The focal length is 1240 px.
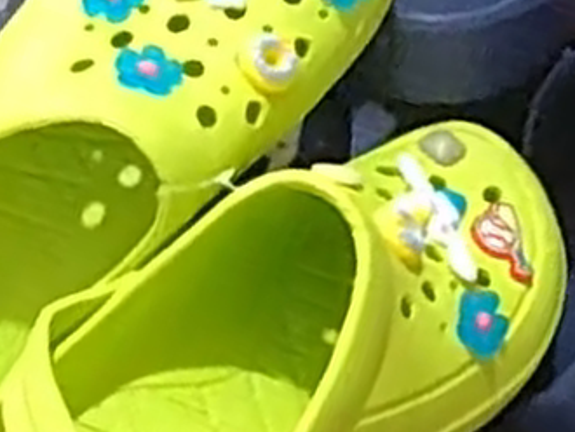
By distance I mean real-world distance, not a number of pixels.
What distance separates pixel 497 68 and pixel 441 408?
0.186 m

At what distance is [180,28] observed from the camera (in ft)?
1.576

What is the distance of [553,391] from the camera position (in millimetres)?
517

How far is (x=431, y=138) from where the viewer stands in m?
0.537

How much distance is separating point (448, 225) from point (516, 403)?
0.279ft

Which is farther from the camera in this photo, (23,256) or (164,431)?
(23,256)

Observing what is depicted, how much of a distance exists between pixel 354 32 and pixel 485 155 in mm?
84

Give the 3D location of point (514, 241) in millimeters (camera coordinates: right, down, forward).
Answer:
(93, 10, 508)

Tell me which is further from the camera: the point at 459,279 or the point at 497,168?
the point at 497,168

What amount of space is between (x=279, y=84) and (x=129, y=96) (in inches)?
2.40

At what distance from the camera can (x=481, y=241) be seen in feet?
1.644

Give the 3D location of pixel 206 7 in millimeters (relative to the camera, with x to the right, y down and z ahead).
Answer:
(-32, -82, 483)

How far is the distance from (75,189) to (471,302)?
167 mm

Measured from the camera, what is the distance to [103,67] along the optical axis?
0.460m

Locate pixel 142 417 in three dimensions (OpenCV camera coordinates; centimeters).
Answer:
(-5.2, 7.2, 45.3)

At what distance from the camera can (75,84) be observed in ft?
1.495

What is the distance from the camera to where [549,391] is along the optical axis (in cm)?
51.8

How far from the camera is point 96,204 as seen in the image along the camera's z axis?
0.509 m

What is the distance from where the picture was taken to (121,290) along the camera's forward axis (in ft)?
1.425

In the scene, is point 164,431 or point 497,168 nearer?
point 164,431

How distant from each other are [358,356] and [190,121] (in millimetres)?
106
